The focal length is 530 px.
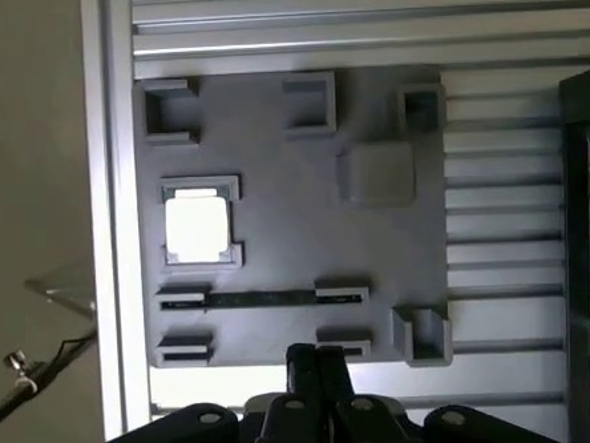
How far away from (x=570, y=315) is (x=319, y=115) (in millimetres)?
217

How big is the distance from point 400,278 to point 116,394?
220 mm

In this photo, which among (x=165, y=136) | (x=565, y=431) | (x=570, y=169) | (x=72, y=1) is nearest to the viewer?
(x=165, y=136)

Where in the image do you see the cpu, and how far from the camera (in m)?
(197, 225), 0.349 m

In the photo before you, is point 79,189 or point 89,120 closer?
point 89,120

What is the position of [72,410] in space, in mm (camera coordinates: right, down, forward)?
(-509, 432, 1167)

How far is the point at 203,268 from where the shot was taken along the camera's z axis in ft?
1.167

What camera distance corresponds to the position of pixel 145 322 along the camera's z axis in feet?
1.209

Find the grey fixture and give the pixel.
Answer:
(287, 172)

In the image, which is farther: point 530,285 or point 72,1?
point 72,1

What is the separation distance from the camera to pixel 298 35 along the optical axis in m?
0.364

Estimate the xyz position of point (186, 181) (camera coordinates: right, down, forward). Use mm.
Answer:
(-74, -27, 354)

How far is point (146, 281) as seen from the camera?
0.366m

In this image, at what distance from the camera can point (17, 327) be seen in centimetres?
115.2

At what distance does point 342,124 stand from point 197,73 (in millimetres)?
107

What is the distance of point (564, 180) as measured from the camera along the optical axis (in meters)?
0.364

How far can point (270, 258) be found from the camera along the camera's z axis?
0.366m

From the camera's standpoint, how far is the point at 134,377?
1.233ft

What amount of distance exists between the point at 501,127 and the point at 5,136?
3.633 ft
